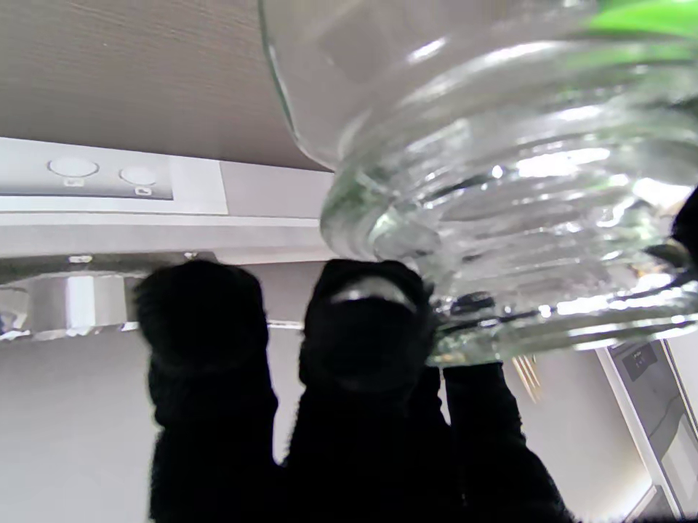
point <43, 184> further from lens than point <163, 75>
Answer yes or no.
yes
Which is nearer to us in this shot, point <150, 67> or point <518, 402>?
point <150, 67>
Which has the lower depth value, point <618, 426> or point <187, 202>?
point <187, 202>
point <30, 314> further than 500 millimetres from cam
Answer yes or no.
no
